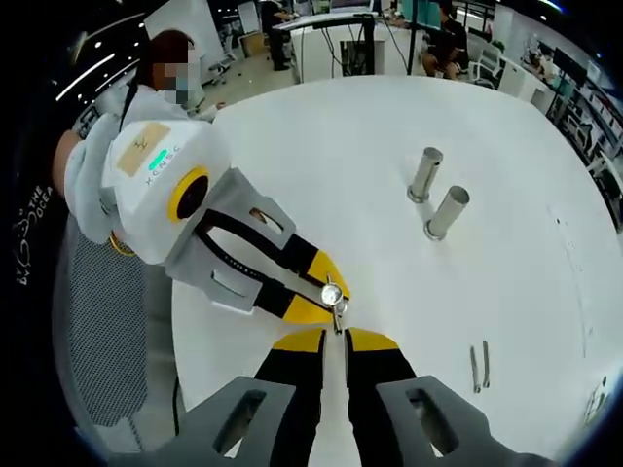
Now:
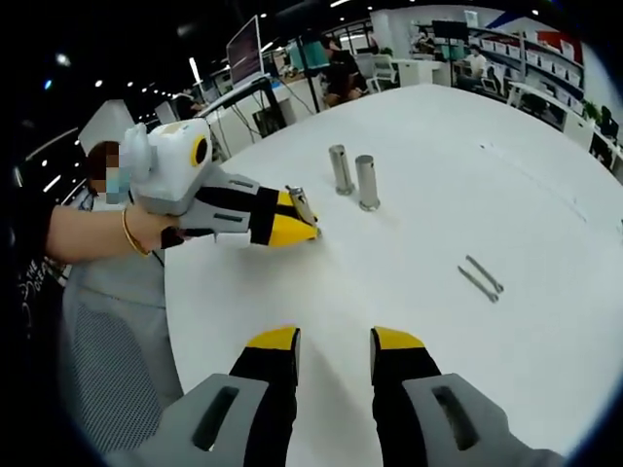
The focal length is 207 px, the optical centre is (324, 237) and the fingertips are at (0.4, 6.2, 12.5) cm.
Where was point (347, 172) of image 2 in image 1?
[430, 180]
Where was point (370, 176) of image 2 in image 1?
[453, 214]
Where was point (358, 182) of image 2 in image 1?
[438, 208]
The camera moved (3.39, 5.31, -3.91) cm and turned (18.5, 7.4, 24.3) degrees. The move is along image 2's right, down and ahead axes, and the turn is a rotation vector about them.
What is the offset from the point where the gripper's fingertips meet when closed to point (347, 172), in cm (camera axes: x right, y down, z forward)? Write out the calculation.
Same point in image 1: (430, 180)
Lens distortion: too large to triangulate
Depth by eye: about 24.8 cm
Right of the camera: about 2.8 cm
Down from the camera: about -8.1 cm
Offset = (right, down, depth) - fingertips = (2.8, -8.1, 24.8) - (0.4, 6.2, 12.5) = (2.4, -14.3, 12.3) cm
Would the fingertips close on that exact spot? no
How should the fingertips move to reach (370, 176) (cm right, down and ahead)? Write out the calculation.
Same point in image 1: (453, 214)
Lens distortion: too large to triangulate
Depth by eye: about 20.4 cm
Right of the camera: about 4.7 cm
Down from the camera: about -6.3 cm
Offset = (right, down, depth) - fingertips = (4.7, -6.3, 20.4) - (0.4, 6.2, 12.5) = (4.3, -12.5, 7.9) cm
Would the fingertips close on that exact spot? no
